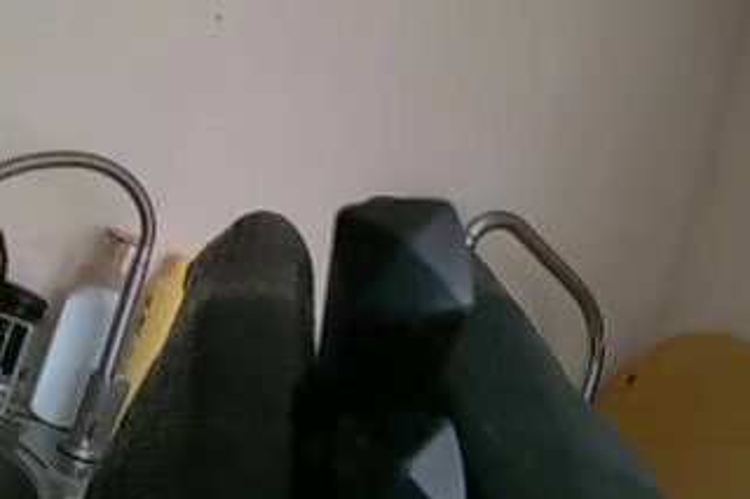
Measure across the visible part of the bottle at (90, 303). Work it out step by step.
Actual size ≈ 18.7 cm
Endpoints: (49, 422), (116, 230)
Size in pixels = √((116 − 49)² + (422 − 230)²) = 203 px
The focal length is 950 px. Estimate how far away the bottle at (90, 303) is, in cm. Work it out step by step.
Depth = focal length × actual size ÷ size in pixels = 950 × 18.7 ÷ 203 = 87.5 cm
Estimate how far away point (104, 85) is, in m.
0.95
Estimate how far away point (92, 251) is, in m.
0.94
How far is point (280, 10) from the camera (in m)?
0.96
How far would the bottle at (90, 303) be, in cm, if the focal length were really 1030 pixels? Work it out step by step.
Depth = focal length × actual size ÷ size in pixels = 1030 × 18.7 ÷ 203 = 94.9 cm
